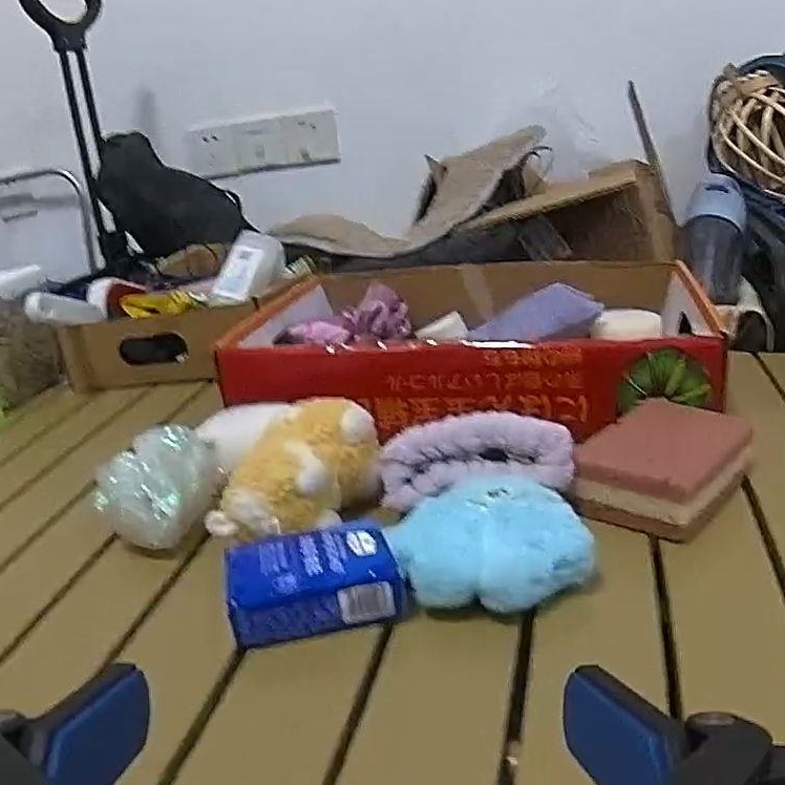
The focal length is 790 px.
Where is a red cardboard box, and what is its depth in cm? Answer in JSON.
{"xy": [464, 375], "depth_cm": 46.3}
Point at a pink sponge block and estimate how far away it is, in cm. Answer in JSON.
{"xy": [662, 469], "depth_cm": 35.8}
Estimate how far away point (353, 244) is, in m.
0.79
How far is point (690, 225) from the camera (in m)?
0.73
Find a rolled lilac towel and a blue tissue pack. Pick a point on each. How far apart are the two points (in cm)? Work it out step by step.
Rolled lilac towel: at (481, 449), depth: about 38.5 cm
Blue tissue pack: at (313, 586), depth: about 31.9 cm
Gap in the image plane: about 9.9 cm
Depth gap = 38.5 - 31.9 = 6.6 cm
Total distance = sqrt(gap in the image plane^2 + depth gap^2) = sqrt(9.9^2 + 6.6^2) = 11.9 cm
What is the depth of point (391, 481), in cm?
39.2
